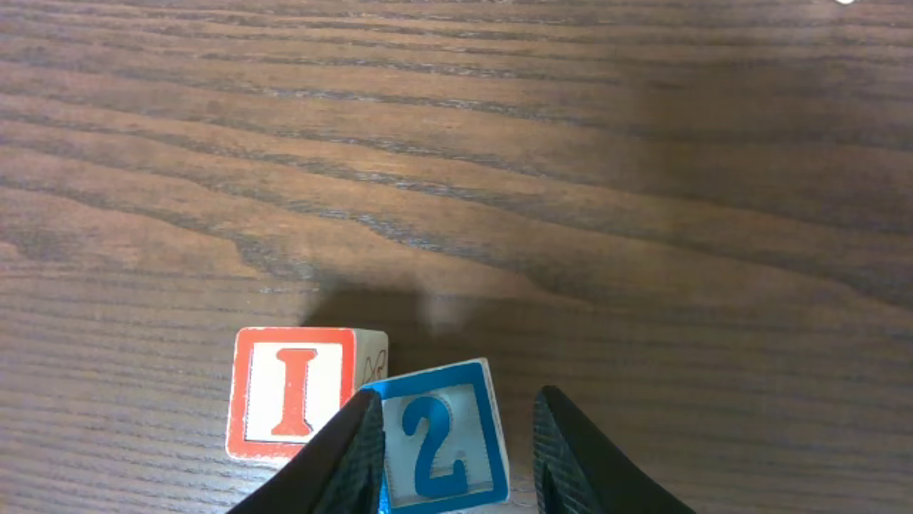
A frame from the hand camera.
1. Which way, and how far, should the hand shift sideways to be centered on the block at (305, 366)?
Left 3.4 centimeters
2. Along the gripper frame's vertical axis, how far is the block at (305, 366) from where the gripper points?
Up 0.4 centimeters
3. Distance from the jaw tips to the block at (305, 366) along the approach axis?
1.4 centimeters
